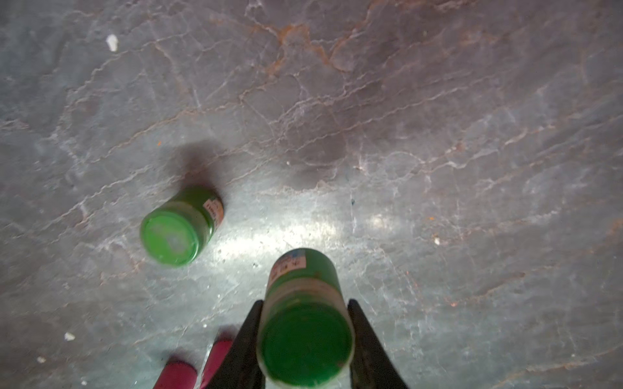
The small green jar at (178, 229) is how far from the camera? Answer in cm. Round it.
12cm
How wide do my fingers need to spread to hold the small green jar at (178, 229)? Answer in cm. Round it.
3cm
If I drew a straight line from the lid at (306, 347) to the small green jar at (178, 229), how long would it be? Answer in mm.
86mm
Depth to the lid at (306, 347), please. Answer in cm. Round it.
7cm
